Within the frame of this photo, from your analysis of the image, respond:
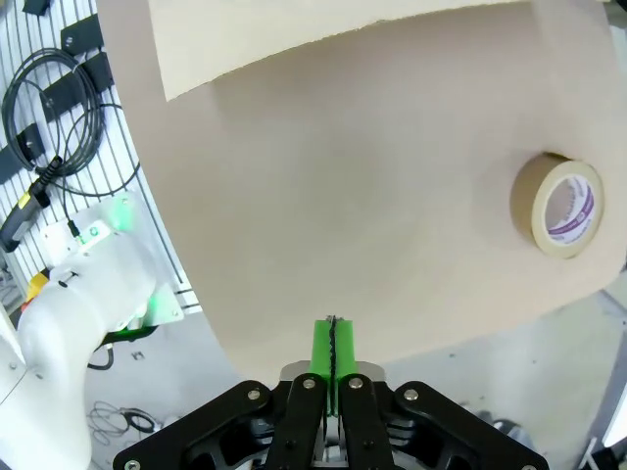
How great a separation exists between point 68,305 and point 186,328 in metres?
1.16

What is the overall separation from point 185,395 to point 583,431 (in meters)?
2.93

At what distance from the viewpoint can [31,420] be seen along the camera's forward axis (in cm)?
23.3

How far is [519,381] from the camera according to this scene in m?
1.69

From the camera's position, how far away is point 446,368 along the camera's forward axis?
1617 millimetres

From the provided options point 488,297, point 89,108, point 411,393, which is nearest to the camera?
point 411,393

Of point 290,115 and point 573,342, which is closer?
point 290,115

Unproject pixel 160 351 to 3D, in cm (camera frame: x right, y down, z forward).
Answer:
(-73.2, 51.5, 152.0)

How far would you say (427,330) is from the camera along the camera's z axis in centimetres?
42.9

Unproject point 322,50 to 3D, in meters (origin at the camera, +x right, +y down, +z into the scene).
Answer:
(0.008, -0.188, 0.312)

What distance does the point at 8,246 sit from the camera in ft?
1.70

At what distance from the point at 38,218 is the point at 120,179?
0.22m

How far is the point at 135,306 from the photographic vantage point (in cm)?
51.5

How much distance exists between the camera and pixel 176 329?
146.4 cm

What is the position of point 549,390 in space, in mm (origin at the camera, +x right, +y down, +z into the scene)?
(1466, 922, 1728)

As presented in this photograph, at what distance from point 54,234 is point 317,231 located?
1.690 ft

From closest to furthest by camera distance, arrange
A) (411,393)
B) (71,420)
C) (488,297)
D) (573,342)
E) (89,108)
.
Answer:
(411,393) → (71,420) → (488,297) → (89,108) → (573,342)

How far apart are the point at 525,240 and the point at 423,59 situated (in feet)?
0.80

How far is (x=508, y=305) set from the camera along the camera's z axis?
0.41m

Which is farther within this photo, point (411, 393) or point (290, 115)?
point (290, 115)

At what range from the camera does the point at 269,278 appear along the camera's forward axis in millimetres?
405

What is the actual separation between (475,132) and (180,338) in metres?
1.49

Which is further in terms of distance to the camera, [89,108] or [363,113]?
[89,108]
